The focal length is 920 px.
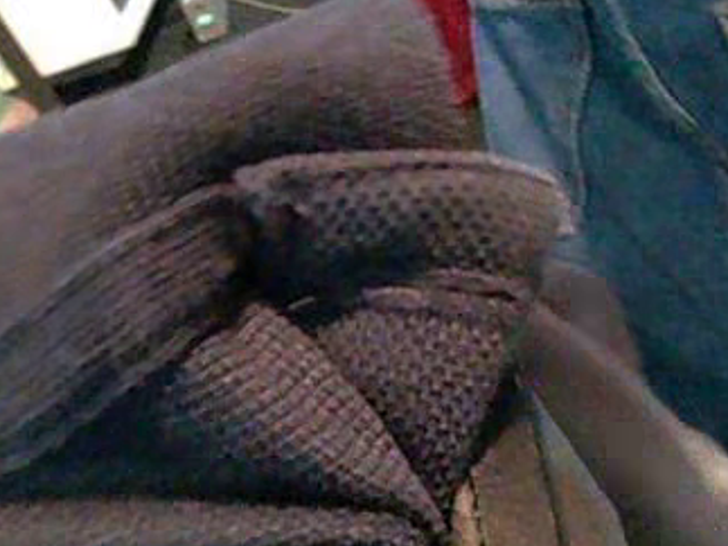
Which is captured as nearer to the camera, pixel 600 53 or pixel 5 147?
pixel 5 147

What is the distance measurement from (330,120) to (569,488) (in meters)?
0.035

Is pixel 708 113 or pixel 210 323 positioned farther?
pixel 708 113

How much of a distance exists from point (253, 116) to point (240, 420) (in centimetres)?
2.3

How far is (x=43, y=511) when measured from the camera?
0.071 metres

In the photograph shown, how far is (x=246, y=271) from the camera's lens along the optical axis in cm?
7.1

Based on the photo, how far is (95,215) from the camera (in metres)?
0.068

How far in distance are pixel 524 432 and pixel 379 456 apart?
15 mm

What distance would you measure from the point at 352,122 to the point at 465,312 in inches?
0.68

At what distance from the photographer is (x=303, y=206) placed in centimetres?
6.7

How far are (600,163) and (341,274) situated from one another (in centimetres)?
27.1

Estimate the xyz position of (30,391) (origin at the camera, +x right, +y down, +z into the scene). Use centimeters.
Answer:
(-2.5, 0.9, 6.7)

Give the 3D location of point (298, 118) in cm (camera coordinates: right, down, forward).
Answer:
(-0.5, -1.2, 7.1)

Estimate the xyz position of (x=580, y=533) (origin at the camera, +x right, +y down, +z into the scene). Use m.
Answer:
(0.016, 0.020, 0.073)

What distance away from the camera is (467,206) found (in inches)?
2.81

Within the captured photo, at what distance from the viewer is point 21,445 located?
0.223 ft

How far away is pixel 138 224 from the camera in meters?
0.067

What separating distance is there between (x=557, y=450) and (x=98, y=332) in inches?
1.51

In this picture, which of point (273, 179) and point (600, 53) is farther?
point (600, 53)

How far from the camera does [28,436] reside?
0.223 ft

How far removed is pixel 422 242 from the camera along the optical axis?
0.233 ft
